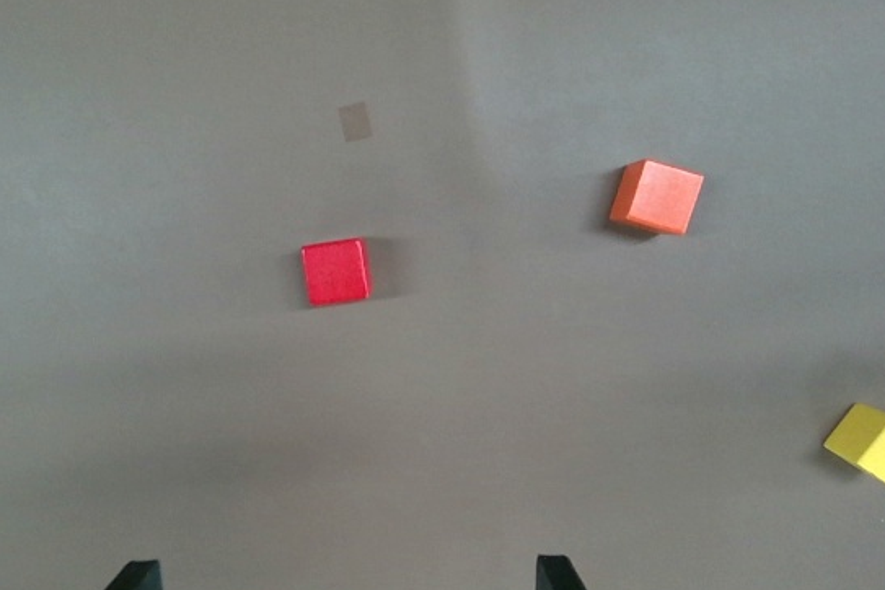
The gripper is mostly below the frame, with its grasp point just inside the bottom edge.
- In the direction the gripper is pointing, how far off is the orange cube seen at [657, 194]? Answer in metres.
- about 0.346m
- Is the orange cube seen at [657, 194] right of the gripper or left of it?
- right
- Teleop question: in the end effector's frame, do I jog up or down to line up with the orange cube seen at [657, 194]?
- up
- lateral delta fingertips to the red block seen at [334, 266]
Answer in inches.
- 1.5in left
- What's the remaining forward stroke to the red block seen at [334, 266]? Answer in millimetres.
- about 357mm
